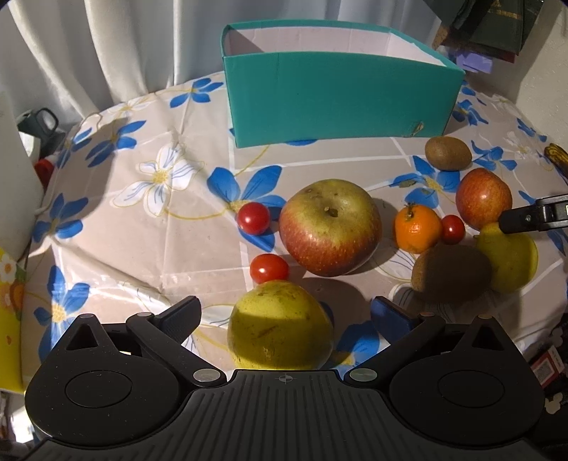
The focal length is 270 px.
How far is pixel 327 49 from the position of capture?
36.8 cm

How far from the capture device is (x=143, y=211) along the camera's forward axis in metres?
0.24

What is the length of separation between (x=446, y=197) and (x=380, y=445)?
27.4 centimetres

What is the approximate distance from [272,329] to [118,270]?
0.538 ft

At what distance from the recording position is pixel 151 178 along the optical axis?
0.26 meters

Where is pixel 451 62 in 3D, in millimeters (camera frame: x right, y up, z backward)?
(217, 223, -240)

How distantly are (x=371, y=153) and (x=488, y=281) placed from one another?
0.19 metres

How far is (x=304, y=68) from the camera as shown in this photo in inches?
8.42

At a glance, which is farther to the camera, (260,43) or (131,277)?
(260,43)

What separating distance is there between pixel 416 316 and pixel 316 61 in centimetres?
22.7

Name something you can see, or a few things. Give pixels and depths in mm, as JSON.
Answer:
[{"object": "table", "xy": [135, 226], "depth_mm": 226}, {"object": "yellow-green pear", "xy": [280, 326], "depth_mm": 117}]

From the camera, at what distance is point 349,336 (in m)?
0.17

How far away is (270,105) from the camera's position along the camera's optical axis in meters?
0.24

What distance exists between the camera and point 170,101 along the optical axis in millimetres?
366

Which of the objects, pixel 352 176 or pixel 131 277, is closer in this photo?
pixel 131 277

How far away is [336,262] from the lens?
0.16m

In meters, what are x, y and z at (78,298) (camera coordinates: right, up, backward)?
(-0.186, -0.058, -0.182)

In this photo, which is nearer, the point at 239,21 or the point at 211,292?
the point at 211,292
